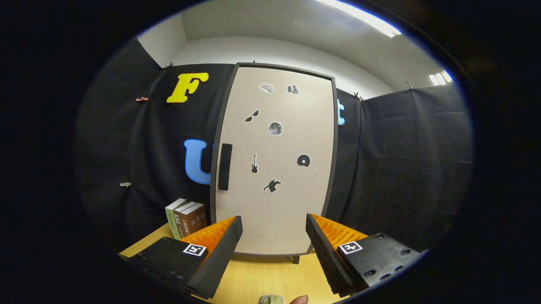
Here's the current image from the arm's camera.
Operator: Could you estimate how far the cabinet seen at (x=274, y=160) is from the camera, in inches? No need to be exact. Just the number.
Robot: 16
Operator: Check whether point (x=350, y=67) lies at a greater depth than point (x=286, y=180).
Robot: yep
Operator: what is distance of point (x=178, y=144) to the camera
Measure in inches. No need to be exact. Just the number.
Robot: 31
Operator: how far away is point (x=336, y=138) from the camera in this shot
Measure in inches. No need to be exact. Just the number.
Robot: 16
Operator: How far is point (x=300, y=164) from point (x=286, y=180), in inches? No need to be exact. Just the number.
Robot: 3
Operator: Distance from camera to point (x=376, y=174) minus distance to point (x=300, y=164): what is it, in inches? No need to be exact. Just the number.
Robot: 17
